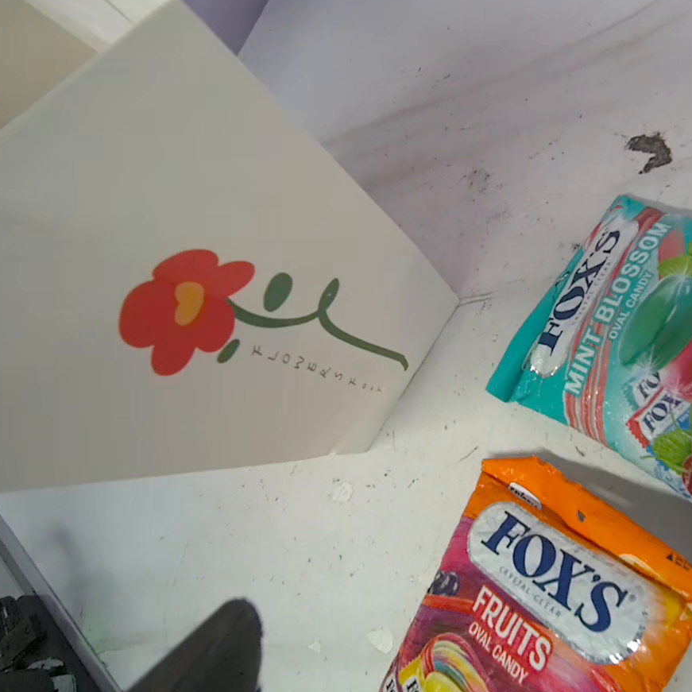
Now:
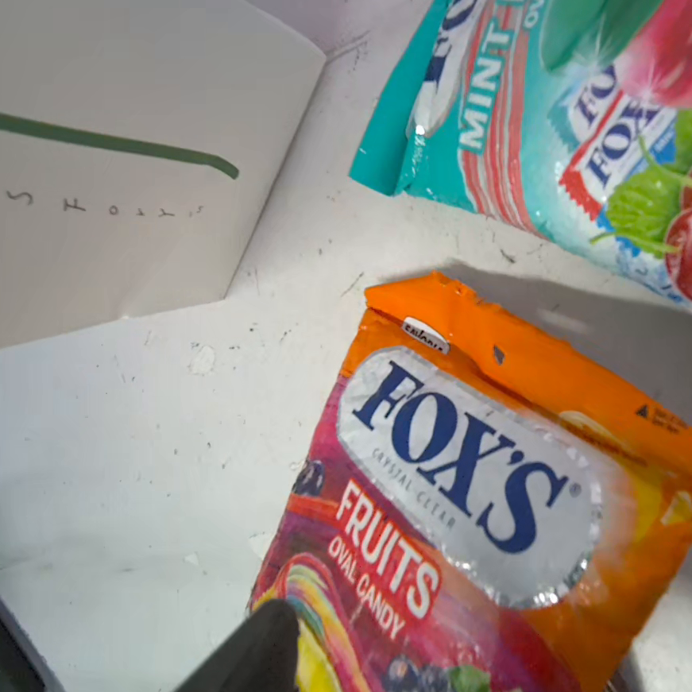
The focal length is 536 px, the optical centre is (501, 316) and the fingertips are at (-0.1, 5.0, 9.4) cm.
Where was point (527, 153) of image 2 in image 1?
[607, 404]
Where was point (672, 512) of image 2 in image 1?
[685, 614]
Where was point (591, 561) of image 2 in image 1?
[642, 638]
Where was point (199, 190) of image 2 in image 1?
[387, 384]
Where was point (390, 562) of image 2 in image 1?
[517, 636]
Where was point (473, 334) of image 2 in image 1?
[561, 501]
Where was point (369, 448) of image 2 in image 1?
[496, 566]
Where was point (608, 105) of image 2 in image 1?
[655, 392]
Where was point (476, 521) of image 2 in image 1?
[574, 613]
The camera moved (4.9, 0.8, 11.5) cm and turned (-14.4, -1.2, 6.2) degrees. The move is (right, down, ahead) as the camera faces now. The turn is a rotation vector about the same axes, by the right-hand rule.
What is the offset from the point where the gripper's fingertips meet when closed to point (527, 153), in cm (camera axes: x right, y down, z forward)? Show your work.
In image 1: (607, 404)
Lens distortion: small, but non-square pixels can throw off triangulation
Depth ≈ 13.4 cm
Right of the camera ≈ 0.6 cm
Down from the camera ≈ -3.8 cm
Offset = (right, down, depth) − fingertips = (0.6, -3.8, 13.4) − (-0.1, 5.0, 9.4) = (0.7, -8.8, 4.0) cm
Between the fingers? no
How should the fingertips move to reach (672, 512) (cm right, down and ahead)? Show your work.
In image 1: (685, 614)
Lens distortion: small, but non-square pixels can throw off triangulation
Depth ≈ 10.6 cm
Right of the camera ≈ 3.4 cm
Down from the camera ≈ 3.7 cm
Offset = (right, down, depth) − fingertips = (3.4, 3.7, 10.6) − (-0.1, 5.0, 9.4) = (3.5, -1.3, 1.2) cm
Between the fingers? no
